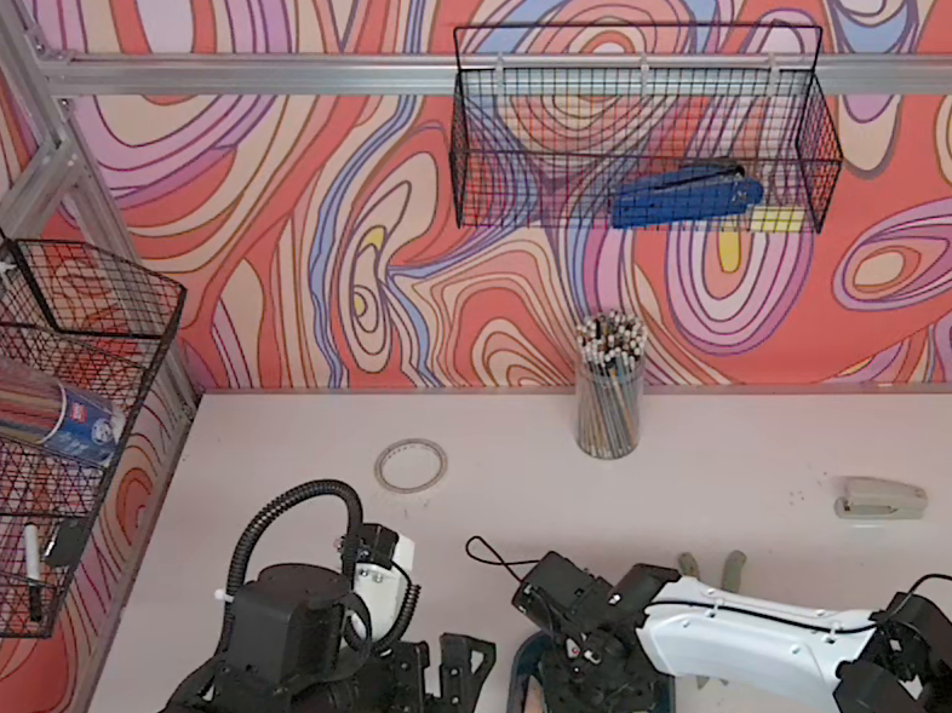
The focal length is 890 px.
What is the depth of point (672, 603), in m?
0.666
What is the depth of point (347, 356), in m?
1.220
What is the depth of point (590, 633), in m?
0.697
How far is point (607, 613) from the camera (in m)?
0.705
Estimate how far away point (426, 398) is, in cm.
126.3
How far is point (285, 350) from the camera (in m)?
1.216
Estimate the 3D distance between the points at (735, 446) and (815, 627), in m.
0.613
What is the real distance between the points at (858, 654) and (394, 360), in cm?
84.2
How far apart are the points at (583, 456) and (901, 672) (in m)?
0.630
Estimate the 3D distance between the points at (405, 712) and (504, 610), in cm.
16.2
